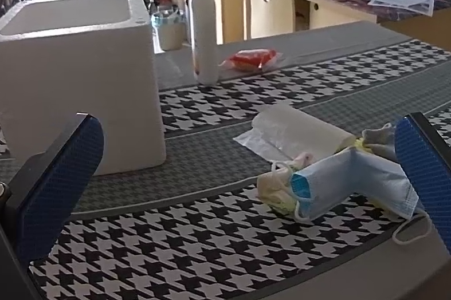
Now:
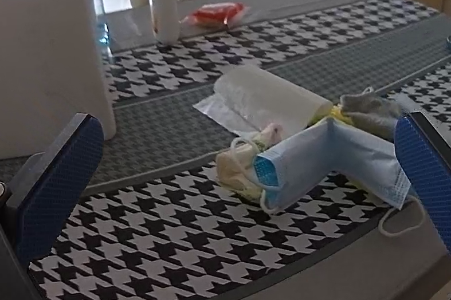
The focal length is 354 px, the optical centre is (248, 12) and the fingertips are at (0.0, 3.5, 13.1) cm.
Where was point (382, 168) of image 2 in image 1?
[395, 186]
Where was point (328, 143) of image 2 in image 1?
[351, 168]
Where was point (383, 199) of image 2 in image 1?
[396, 212]
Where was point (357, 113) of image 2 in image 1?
[377, 144]
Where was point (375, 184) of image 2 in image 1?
[389, 200]
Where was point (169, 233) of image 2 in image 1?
[215, 241]
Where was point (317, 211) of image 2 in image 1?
[341, 224]
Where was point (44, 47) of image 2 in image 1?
[109, 84]
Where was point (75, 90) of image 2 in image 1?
[133, 123]
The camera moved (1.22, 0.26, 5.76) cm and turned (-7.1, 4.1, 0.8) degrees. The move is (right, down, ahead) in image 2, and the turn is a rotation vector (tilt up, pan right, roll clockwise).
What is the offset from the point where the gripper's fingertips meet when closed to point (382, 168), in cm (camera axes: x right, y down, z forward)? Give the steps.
Match in image 1: (395, 186)
Lens distortion: too large to triangulate
Depth ≈ 21.7 cm
Right of the camera ≈ 9.4 cm
Down from the camera ≈ 10.9 cm
Offset = (right, down, depth) − fingertips = (9.4, 10.9, 21.7) − (0.0, 3.5, 13.1) = (9.4, 7.4, 8.6) cm
If I closed now, would that point be between the fingertips? no
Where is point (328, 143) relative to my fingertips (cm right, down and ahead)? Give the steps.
Match in image 1: (351, 168)
Lens distortion: too large to triangulate
Depth ≈ 24.2 cm
Right of the camera ≈ 5.9 cm
Down from the camera ≈ 9.7 cm
Offset = (right, down, depth) − fingertips = (5.9, 9.7, 24.2) − (0.0, 3.5, 13.1) = (5.9, 6.2, 11.1) cm
If I closed now, would that point be between the fingertips? no
